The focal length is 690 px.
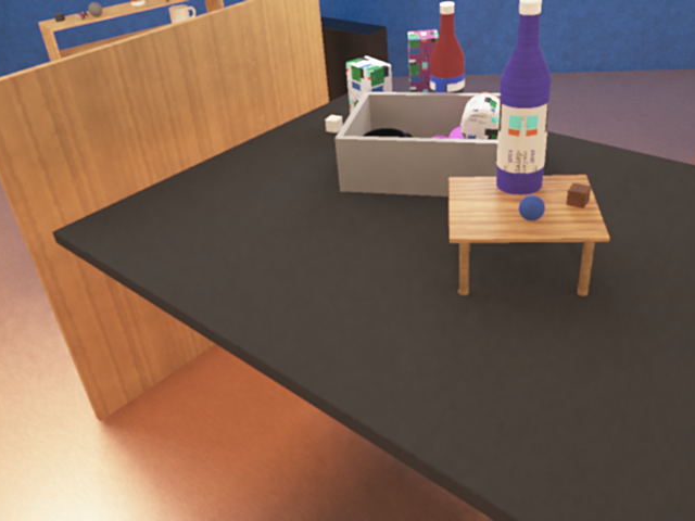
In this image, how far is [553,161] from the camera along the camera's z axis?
1481 millimetres

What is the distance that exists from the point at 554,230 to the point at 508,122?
0.611 ft

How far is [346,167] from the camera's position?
55.54 inches

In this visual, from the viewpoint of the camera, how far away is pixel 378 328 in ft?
3.479

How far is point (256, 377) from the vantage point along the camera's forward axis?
193.3cm

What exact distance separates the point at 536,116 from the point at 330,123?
0.732 metres

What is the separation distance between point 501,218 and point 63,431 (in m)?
1.347

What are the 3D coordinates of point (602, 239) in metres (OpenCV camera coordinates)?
(0.375, -0.031, 1.011)

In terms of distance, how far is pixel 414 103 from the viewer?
1558 mm

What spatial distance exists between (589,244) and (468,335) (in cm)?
22.8

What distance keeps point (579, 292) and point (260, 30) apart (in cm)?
114.8

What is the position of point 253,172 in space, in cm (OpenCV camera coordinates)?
(-21.4, -20.1, 155.9)

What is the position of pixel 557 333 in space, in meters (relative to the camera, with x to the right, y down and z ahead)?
(0.311, 0.108, 1.016)

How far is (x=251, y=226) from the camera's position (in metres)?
1.355

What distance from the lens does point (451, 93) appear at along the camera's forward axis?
1.532 metres

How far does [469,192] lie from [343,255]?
0.252 meters

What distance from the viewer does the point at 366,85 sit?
1.636 meters

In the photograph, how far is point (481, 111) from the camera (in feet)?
4.502

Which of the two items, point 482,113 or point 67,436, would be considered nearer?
point 482,113
